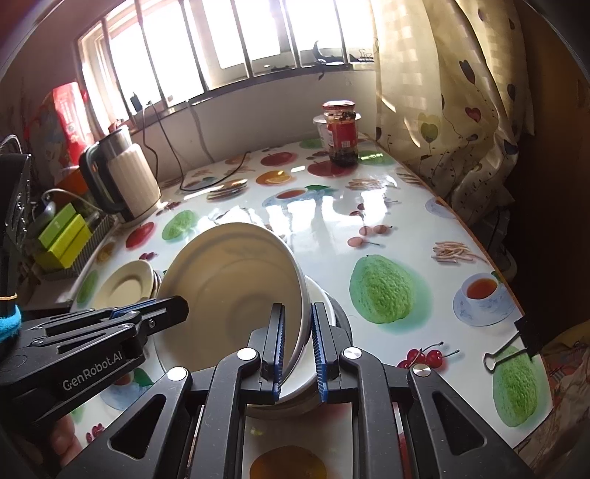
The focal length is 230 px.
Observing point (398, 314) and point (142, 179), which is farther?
point (142, 179)

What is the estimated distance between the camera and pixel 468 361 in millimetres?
147

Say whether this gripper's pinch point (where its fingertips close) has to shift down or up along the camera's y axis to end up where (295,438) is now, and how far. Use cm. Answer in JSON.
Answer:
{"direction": "down", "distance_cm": 12.0}

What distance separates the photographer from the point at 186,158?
24.81 inches

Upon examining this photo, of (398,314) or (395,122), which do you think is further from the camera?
(395,122)

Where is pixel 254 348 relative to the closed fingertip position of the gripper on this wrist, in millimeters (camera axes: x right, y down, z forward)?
(-16, 2, -48)

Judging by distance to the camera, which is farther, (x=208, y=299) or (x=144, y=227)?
(x=144, y=227)

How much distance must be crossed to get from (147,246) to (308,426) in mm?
410

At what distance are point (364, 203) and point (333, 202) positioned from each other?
0.165 ft

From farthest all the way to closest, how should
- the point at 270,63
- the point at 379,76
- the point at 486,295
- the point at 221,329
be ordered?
1. the point at 270,63
2. the point at 379,76
3. the point at 486,295
4. the point at 221,329

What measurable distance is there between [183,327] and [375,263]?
0.699 feet

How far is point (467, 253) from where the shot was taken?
23.0 cm

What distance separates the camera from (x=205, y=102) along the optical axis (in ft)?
1.723

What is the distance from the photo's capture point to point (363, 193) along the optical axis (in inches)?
14.28

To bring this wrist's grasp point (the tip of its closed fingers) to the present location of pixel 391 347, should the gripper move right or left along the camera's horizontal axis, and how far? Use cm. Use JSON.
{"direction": "right", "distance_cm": 8.9}

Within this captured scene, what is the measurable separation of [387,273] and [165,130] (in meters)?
0.724

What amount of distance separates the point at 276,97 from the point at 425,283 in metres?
0.603

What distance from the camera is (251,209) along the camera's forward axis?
38.9cm

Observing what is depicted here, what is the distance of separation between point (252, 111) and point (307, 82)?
0.592 feet

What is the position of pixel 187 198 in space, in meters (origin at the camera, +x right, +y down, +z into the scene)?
(-0.253, -0.123, 0.486)

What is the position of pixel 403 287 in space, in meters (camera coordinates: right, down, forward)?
(0.119, 0.041, 0.224)

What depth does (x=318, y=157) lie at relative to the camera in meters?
0.506

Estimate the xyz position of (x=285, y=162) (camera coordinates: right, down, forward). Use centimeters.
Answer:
(-2.2, -20.9, 51.3)

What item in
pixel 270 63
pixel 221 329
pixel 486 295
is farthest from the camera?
pixel 270 63

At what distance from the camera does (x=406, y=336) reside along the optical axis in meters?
0.186

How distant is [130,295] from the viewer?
0.850ft

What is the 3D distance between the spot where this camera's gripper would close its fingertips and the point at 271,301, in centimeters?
2.3
